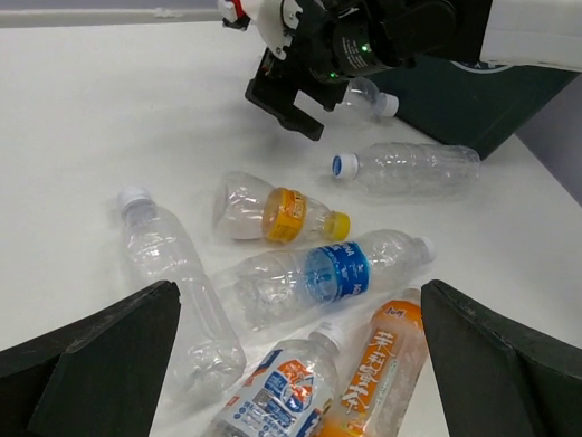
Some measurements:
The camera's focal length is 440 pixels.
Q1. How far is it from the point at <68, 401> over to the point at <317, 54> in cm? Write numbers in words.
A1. thirty-eight centimetres

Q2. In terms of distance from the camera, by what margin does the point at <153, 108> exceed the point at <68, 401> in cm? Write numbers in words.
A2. forty-four centimetres

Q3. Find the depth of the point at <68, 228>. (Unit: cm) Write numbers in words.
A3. forty-one centimetres

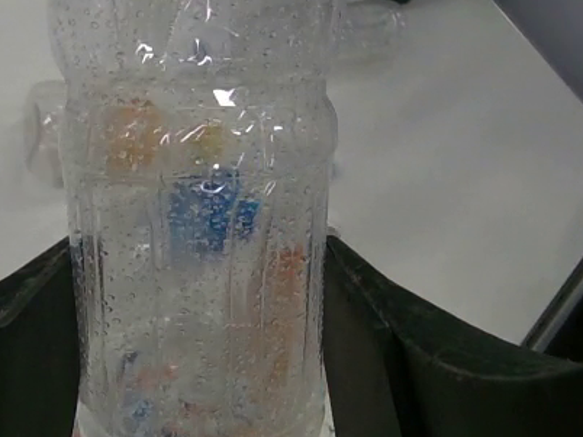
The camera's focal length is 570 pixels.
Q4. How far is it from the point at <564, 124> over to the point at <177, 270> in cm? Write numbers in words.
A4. sixty-eight centimetres

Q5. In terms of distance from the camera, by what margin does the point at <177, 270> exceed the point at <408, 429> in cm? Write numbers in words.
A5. four centimetres

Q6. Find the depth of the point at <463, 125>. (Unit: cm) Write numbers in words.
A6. sixty-one centimetres

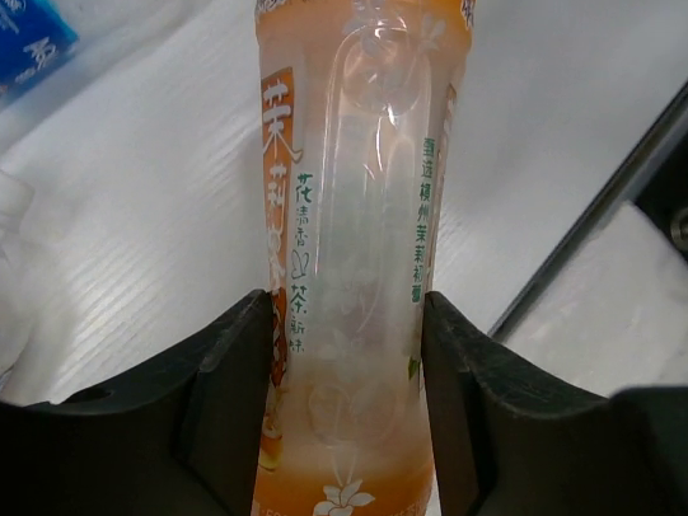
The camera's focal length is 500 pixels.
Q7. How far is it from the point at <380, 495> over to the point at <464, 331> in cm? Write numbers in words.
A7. six centimetres

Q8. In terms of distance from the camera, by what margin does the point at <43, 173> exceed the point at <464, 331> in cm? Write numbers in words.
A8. eleven centimetres

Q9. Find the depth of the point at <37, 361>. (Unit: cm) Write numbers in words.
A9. twenty-one centimetres

